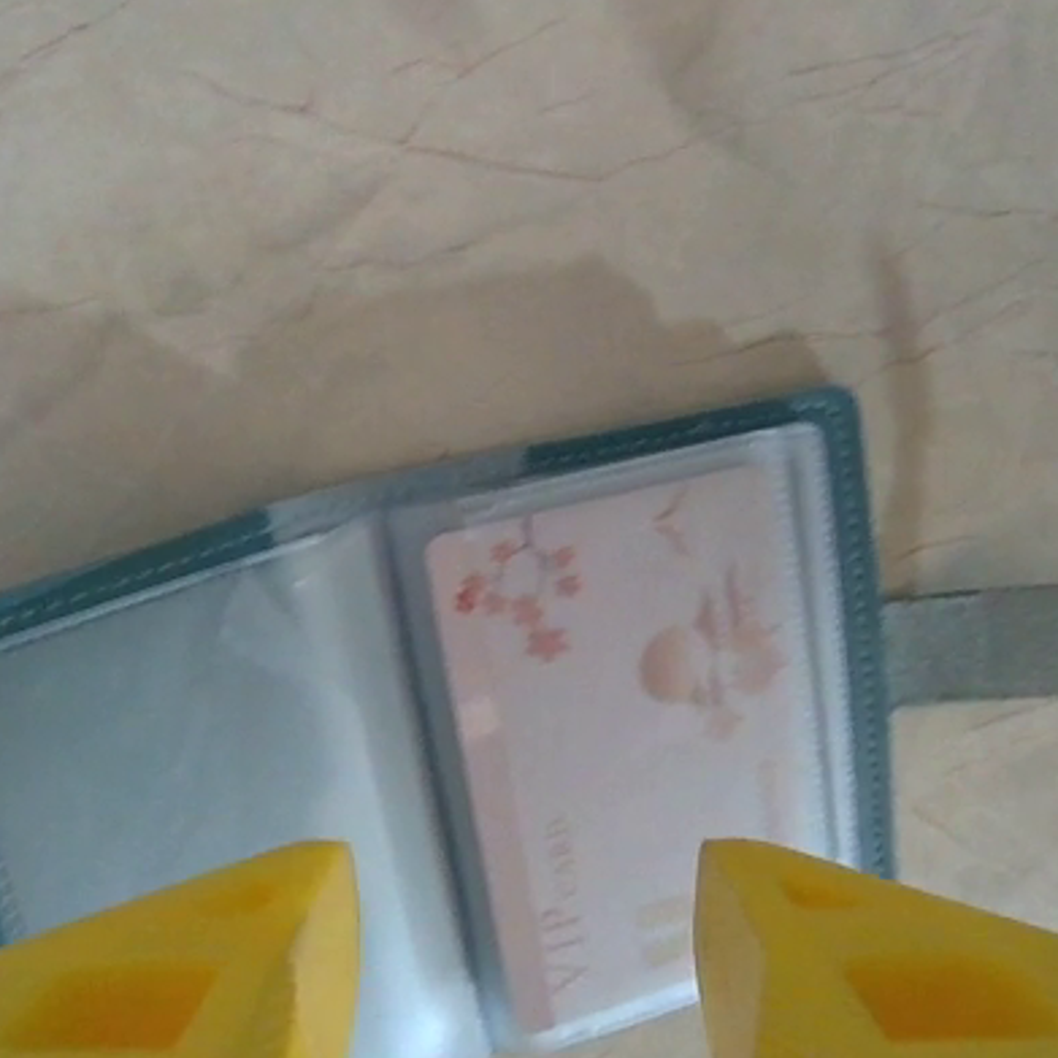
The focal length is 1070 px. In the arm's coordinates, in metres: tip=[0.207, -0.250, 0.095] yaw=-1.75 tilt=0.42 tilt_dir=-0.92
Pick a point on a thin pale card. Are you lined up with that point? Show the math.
Thin pale card: at (626, 650)
Going straight down, the gripper lands at: (388, 664)
Offset right in the picture ≈ 0.036 m
Offset up in the picture ≈ 0.000 m
Picture right, in the arm's axes = (cos(yaw), sin(yaw)) = (cos(-1.75), sin(-1.75)) = (-0.178, -0.984)
Picture up, in the arm's axes = (-sin(yaw), cos(yaw)) = (0.984, -0.178)
Move = offset right × picture right + offset up × picture up = 0.036 × (-0.178, -0.984) + 0.000 × (0.984, -0.178) = (-0.006, -0.035) m
Target = tip + move = (0.207, -0.250) + (-0.006, -0.035) = (0.201, -0.285) m
Distance to move = √((-0.006)² + (-0.035)²) = 0.036 m
Lined up (within 0.02 m)? 0.036 ≥ 0.02, so no
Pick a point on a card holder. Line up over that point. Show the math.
Card holder: at (518, 672)
Going straight down, the gripper lands at: (388, 664)
Offset right in the picture ≈ 0.019 m
Offset up in the picture ≈ -0.002 m
Picture right, in the arm's axes = (cos(yaw), sin(yaw)) = (cos(-1.75), sin(-1.75)) = (-0.178, -0.984)
Picture up, in the arm's axes = (-sin(yaw), cos(yaw)) = (0.984, -0.178)
Move = offset right × picture right + offset up × picture up = 0.019 × (-0.178, -0.984) + (-0.002) × (0.984, -0.178) = (-0.005, -0.018) m
Target = tip + move = (0.207, -0.250) + (-0.005, -0.018) = (0.202, -0.268) m
Distance to move = √((-0.005)² + (-0.018)²) = 0.019 m
Lined up already (within 0.02 m)? 0.019 < 0.02, so yes
